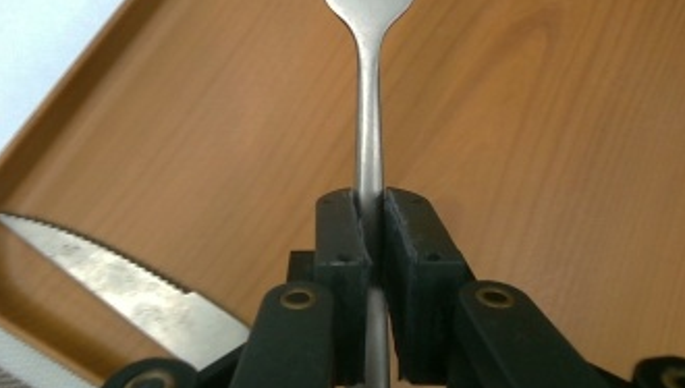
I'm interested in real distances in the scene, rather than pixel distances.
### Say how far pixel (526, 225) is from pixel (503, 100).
5.1 centimeters

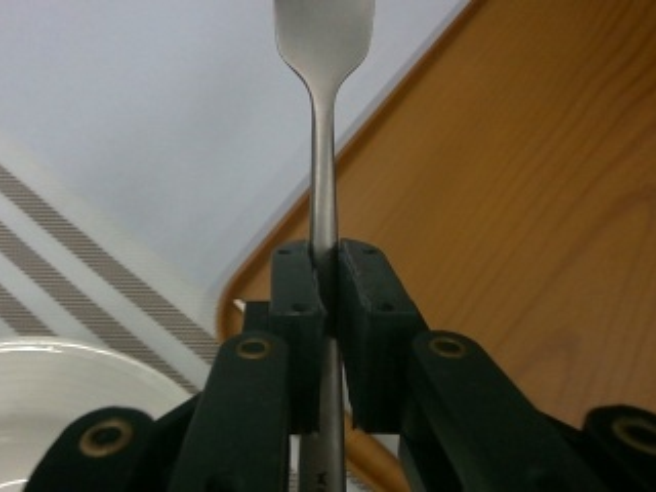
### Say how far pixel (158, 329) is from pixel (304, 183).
10.8 centimeters

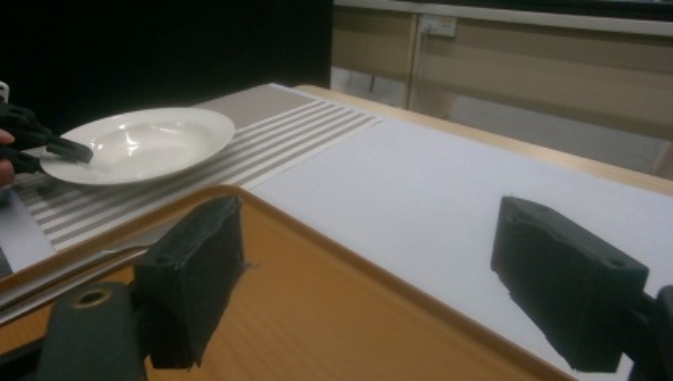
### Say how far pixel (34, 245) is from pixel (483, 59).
134.9 centimeters

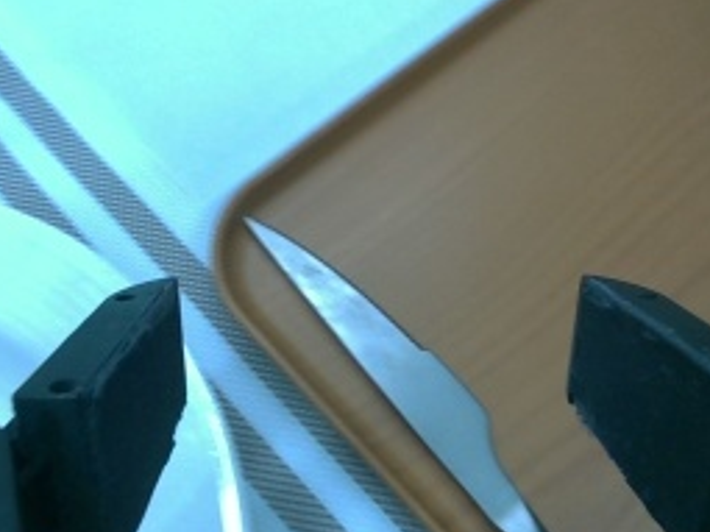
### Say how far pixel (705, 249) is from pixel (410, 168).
10.6 centimeters

